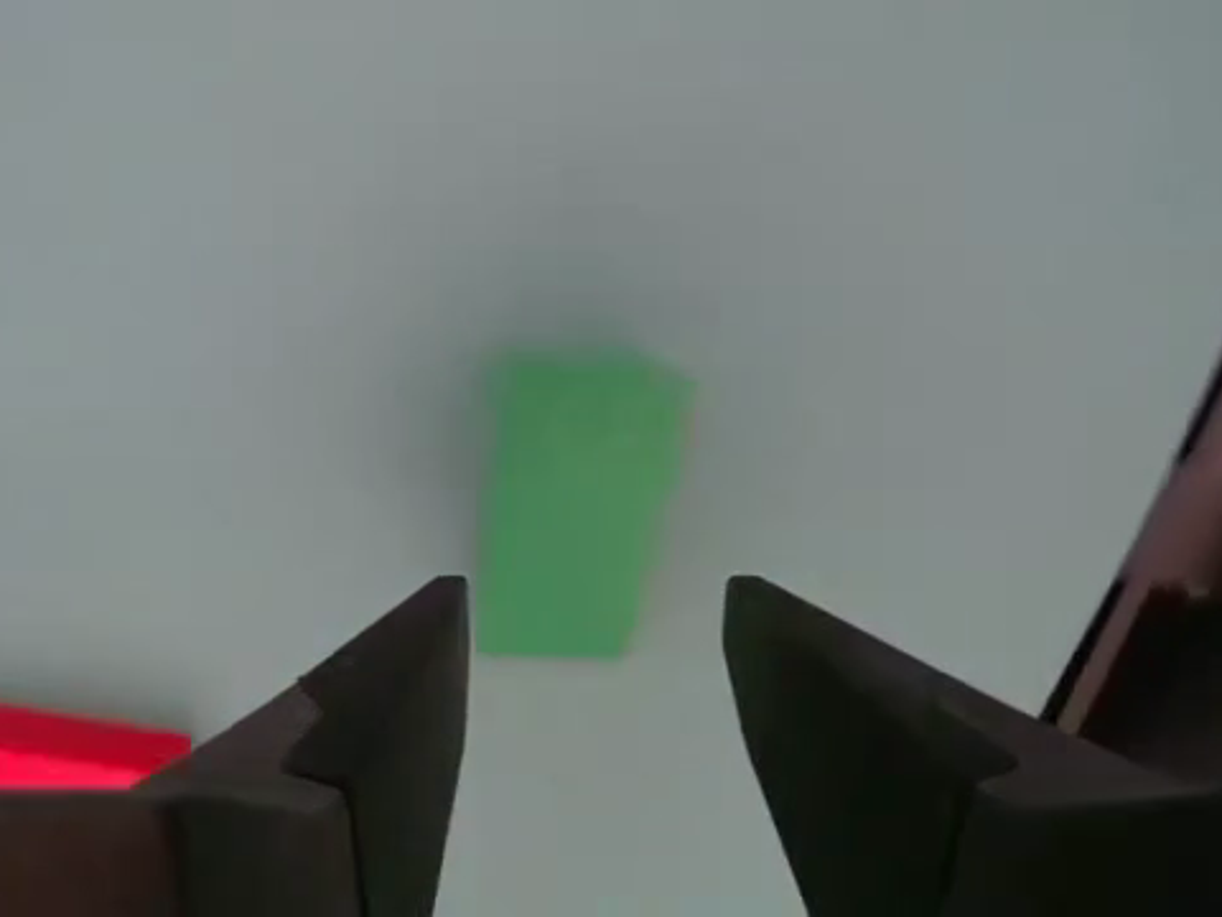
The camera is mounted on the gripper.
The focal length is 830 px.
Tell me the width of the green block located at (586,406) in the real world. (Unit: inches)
~1.3 in

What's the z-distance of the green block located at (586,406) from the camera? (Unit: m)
~0.151 m

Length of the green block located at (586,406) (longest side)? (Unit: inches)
~2.3 in

